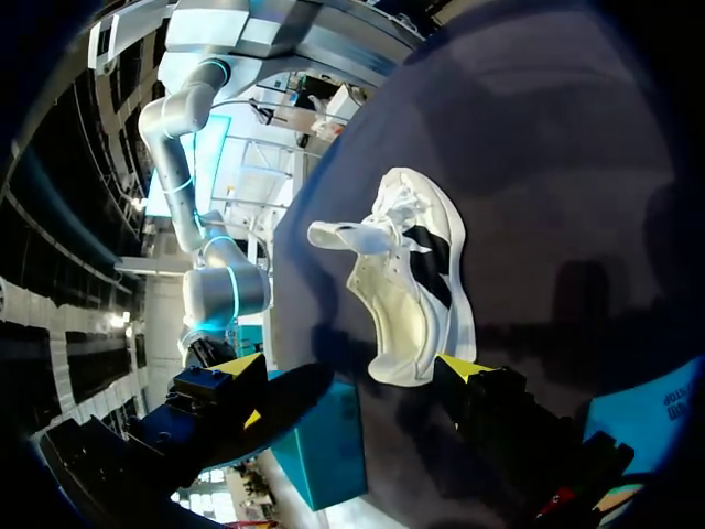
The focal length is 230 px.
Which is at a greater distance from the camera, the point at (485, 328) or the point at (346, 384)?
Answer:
the point at (346, 384)
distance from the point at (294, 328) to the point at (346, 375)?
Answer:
around 34.6 centimetres
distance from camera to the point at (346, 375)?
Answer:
around 47.1 centimetres
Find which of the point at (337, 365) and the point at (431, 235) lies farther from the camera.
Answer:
the point at (337, 365)
